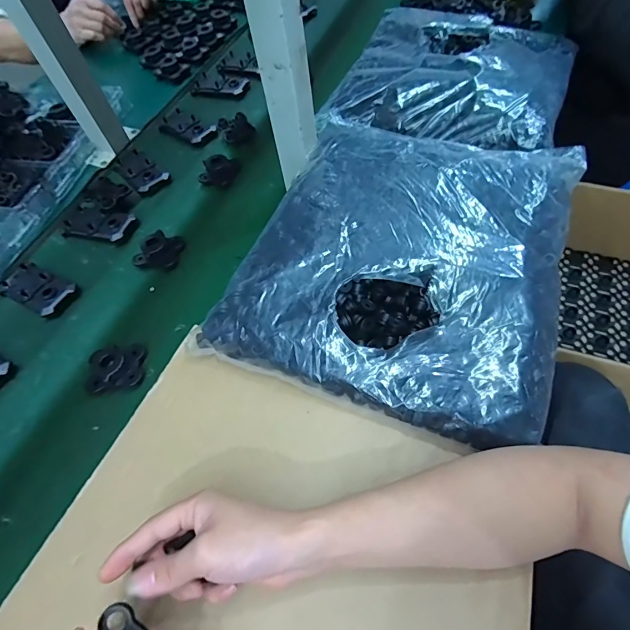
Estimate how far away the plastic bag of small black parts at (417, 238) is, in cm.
44.2
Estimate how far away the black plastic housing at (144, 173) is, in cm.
59.8
